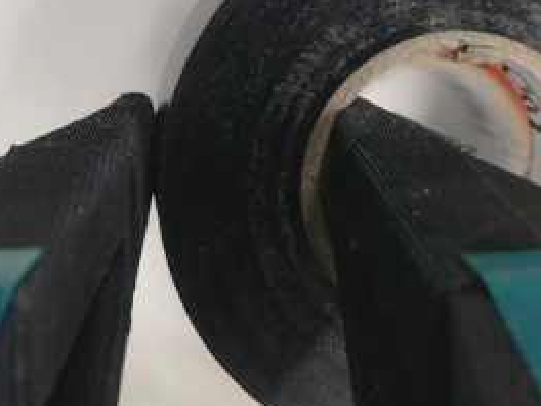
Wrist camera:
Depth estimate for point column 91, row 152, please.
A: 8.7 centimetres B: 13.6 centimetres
B: 13.6 centimetres
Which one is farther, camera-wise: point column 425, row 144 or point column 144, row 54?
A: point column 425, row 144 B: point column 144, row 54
B: point column 144, row 54
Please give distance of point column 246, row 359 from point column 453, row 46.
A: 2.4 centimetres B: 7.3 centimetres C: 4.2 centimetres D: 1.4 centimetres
C: 4.2 centimetres
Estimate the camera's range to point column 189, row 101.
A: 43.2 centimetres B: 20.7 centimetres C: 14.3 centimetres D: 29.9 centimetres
C: 14.3 centimetres
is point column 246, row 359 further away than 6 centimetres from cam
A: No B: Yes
B: Yes
